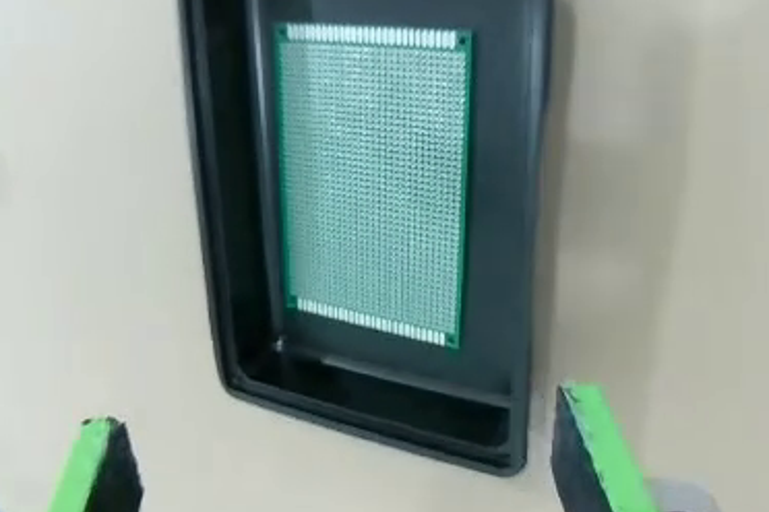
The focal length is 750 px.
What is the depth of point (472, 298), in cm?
27.6
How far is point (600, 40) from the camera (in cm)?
22.7
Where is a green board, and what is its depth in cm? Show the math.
Position in the image: (373, 182)
Edge pixels: (365, 326), (374, 25)
Size in the image = √((374 − 365)² + (326 − 25)²) = 301 px
Physical size ≈ 12.0 cm
Distance = focal length × physical size / size in the image = 750 × 12.0 / 301 = 29.9 cm
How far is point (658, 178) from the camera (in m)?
0.23
